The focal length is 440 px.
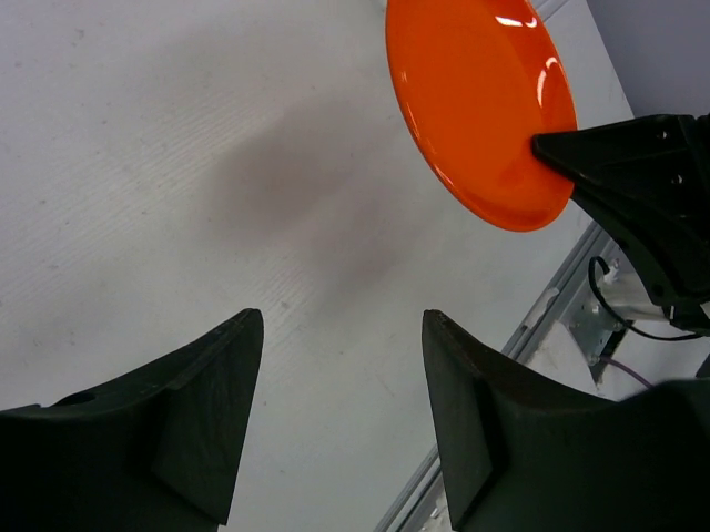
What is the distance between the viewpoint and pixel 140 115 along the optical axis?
0.294 m

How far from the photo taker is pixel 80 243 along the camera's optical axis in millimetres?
274

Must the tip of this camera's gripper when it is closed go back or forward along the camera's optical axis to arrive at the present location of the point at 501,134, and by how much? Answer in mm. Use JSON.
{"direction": "forward", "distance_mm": 97}

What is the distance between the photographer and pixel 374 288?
39.0cm

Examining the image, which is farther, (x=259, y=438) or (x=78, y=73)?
(x=259, y=438)

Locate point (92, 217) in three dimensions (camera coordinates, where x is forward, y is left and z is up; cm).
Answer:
(27.8, 17.2, 3.5)

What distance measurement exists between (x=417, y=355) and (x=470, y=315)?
0.079 metres

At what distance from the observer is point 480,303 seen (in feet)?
1.502

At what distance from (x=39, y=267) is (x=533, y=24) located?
1.090 ft

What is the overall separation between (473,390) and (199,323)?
26.4cm

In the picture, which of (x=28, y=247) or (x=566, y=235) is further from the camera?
(x=566, y=235)

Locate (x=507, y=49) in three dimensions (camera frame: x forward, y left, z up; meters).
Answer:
(0.254, -0.088, 0.132)

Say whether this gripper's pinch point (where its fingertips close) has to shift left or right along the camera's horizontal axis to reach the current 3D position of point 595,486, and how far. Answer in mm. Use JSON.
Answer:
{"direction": "right", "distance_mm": 33}

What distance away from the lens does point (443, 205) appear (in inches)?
17.12

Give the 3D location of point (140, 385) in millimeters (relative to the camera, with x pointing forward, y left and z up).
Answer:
(84, 42, -22)

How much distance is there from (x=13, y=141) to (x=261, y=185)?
154mm

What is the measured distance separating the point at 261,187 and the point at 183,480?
27.8 centimetres

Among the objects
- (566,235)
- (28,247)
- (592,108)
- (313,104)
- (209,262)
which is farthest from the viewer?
(592,108)

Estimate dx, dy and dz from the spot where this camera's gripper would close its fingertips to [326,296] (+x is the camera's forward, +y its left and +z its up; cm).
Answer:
(21.5, 2.1, -0.4)

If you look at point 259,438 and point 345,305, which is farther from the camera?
point 345,305

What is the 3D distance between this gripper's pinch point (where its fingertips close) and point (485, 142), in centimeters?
14.7

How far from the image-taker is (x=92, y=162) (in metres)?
0.278

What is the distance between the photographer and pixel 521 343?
49.0 centimetres

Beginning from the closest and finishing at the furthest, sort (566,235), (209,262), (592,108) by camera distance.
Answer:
1. (209,262)
2. (566,235)
3. (592,108)

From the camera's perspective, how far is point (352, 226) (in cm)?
38.0

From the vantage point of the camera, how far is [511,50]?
0.840 ft
